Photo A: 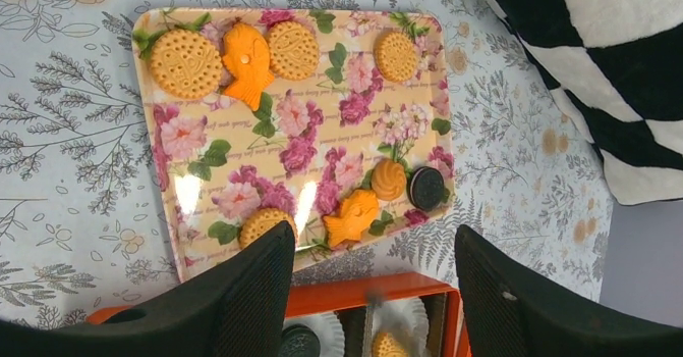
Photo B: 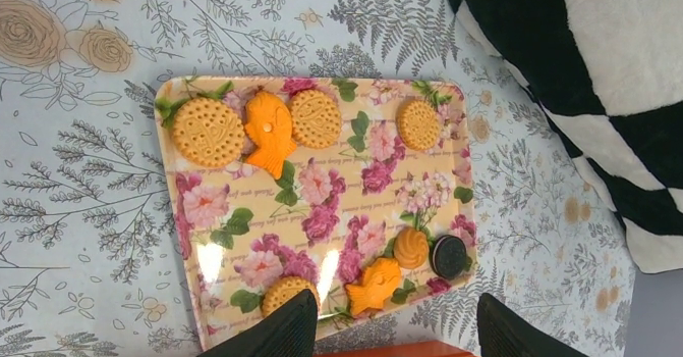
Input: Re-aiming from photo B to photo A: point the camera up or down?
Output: Down
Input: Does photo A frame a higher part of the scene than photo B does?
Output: No
